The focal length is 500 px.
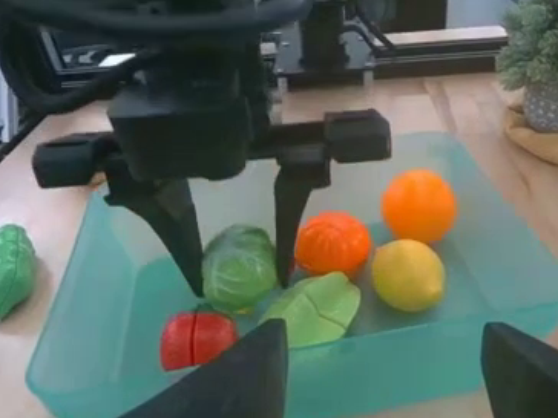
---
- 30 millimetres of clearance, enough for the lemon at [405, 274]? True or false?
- false
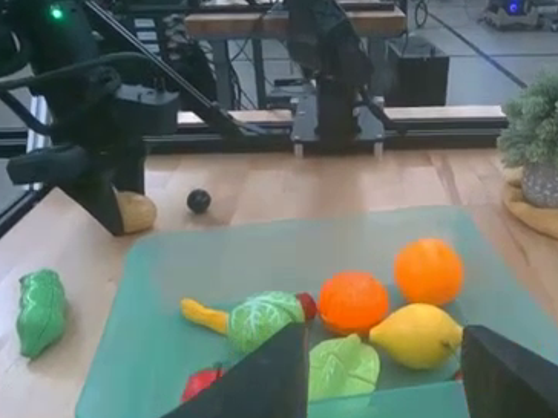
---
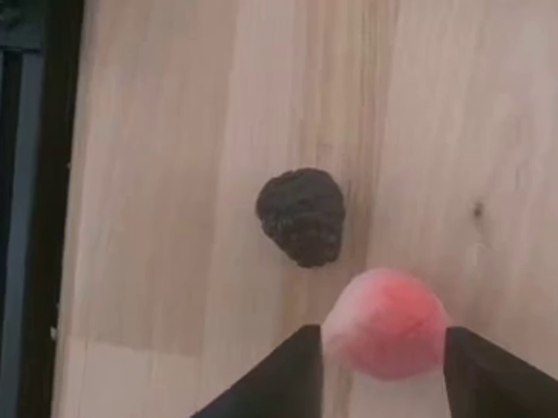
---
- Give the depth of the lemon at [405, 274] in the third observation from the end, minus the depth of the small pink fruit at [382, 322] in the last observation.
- 173 millimetres
